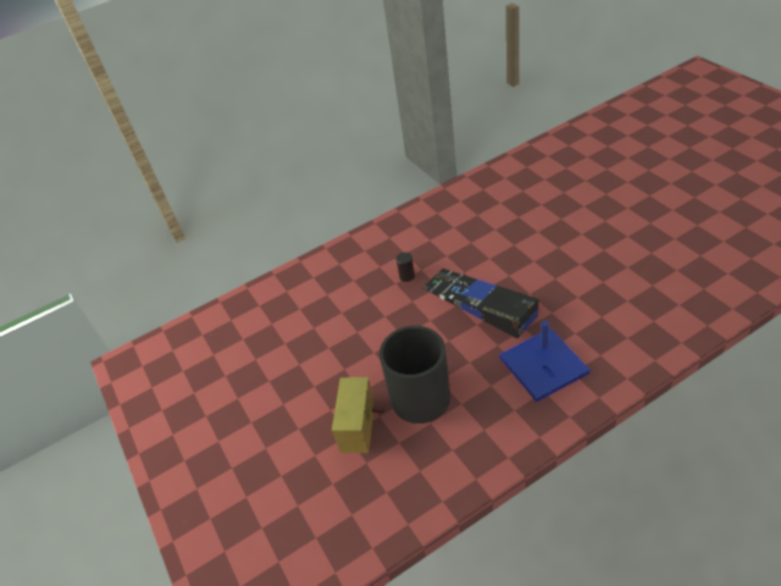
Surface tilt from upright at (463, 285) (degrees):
78
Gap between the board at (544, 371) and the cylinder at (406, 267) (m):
0.20
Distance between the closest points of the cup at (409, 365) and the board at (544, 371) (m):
0.08
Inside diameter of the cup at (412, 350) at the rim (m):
0.07
